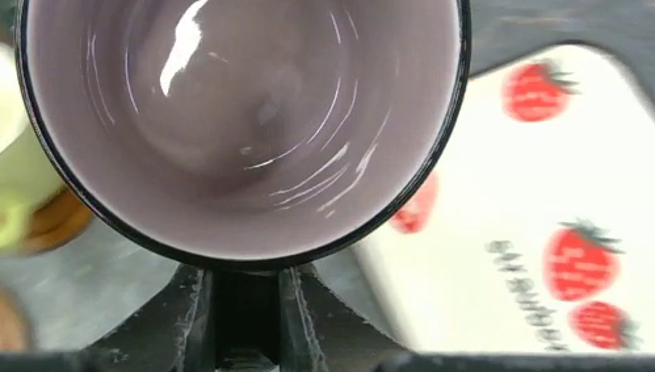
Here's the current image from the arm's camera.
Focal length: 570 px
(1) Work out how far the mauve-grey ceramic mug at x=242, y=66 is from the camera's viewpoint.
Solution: 13.5 cm
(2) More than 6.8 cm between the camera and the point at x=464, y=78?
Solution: yes
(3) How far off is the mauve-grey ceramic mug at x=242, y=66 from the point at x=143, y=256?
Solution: 29.2 cm
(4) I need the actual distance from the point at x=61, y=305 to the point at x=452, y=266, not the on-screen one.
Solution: 27.6 cm
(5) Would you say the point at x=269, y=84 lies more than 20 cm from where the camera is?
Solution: no
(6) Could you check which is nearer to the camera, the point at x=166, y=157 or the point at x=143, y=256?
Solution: the point at x=166, y=157
